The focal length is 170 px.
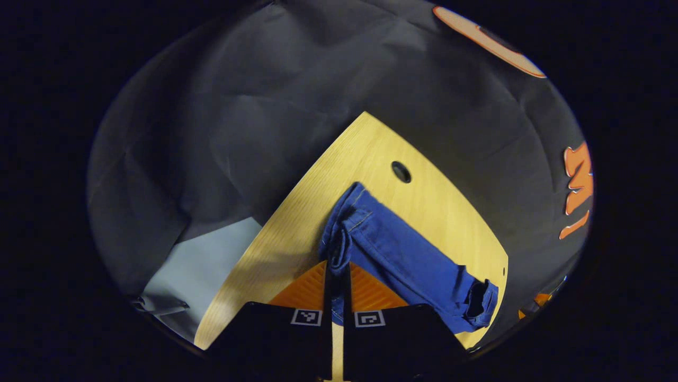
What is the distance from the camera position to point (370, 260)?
0.20m

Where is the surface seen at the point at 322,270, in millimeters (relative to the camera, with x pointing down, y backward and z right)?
(72, -127, -14)

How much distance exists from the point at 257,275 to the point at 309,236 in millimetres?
81

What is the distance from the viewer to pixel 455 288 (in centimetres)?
21.3

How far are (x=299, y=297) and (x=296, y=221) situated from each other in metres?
0.12

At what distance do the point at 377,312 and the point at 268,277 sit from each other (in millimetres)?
133

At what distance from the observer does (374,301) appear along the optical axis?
0.270 ft

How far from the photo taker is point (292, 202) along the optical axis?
0.658 ft

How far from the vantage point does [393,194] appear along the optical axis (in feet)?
0.97

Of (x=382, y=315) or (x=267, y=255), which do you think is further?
(x=267, y=255)

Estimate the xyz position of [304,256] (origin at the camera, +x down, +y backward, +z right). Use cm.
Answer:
(8.3, -18.4, -4.0)

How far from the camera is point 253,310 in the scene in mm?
58

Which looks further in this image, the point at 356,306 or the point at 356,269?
the point at 356,269

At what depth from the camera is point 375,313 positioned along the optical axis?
64 millimetres

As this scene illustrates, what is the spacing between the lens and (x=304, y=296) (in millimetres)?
87

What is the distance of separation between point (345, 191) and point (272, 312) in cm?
20.5

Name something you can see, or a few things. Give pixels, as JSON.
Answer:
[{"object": "wooden table", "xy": [434, 207]}]

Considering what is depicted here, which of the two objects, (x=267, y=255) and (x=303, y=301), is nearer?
(x=303, y=301)
